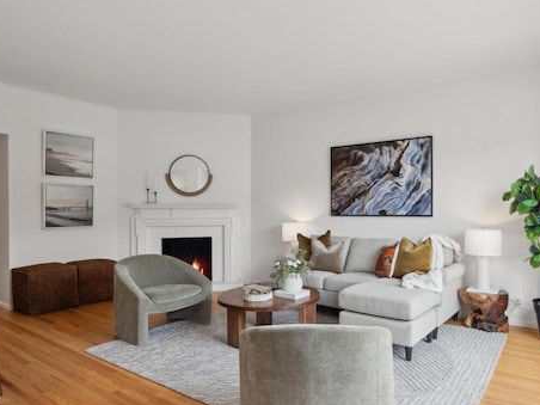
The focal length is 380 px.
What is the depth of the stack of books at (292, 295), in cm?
341.8
